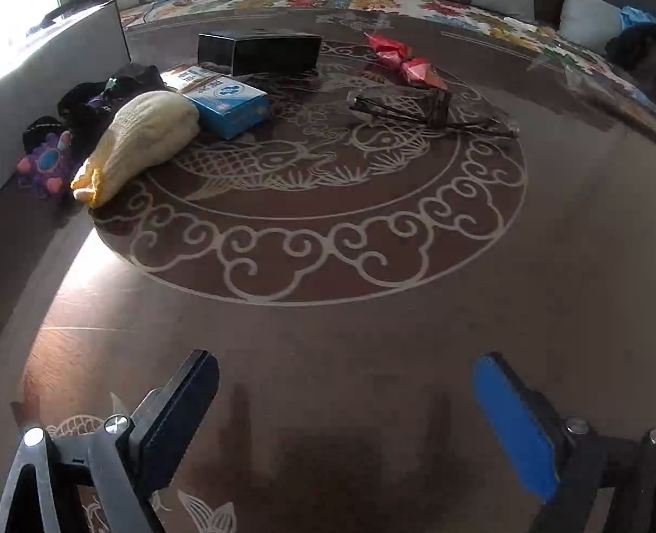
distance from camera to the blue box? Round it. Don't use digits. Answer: Twenty centimetres
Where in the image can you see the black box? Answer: <257, 50>
